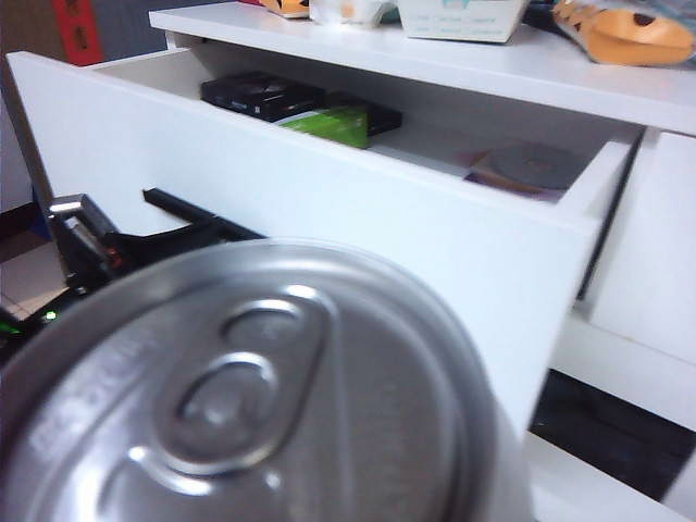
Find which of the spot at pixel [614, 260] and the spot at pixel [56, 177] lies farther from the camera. the spot at pixel [56, 177]
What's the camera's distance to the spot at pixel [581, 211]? 307 mm
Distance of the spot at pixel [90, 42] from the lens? 1710 mm
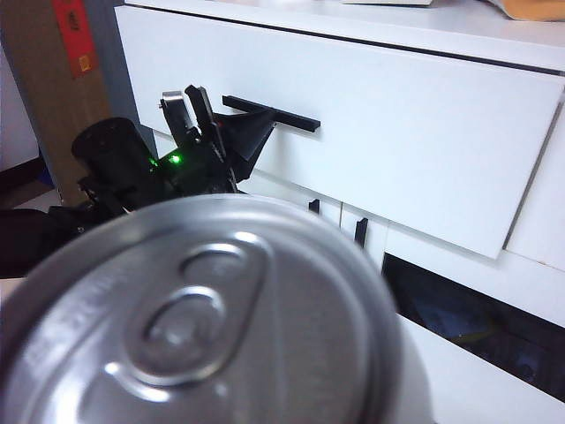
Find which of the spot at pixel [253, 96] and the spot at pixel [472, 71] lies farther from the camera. the spot at pixel [253, 96]
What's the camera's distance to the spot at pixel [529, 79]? 350 mm
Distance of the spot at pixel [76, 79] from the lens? 1750 mm
